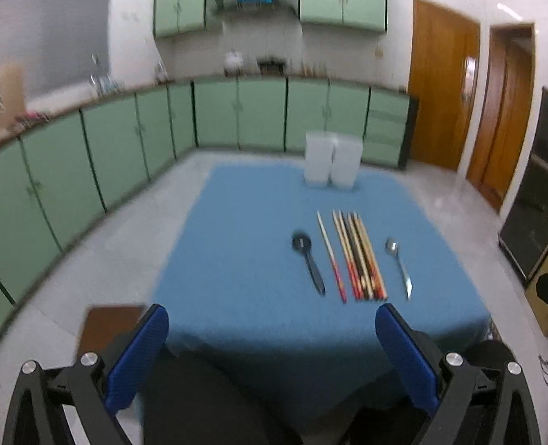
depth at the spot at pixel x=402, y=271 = 1.3 ft
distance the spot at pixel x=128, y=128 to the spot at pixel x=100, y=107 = 1.0 ft
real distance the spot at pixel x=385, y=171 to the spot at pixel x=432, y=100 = 3.8 ft
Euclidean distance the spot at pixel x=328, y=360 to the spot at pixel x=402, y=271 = 0.7 ft
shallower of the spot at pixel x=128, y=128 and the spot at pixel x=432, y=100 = the spot at pixel x=128, y=128
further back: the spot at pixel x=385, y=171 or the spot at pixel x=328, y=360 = the spot at pixel x=385, y=171
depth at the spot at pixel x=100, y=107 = 3.8 ft
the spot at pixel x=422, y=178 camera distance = 7.2 ft
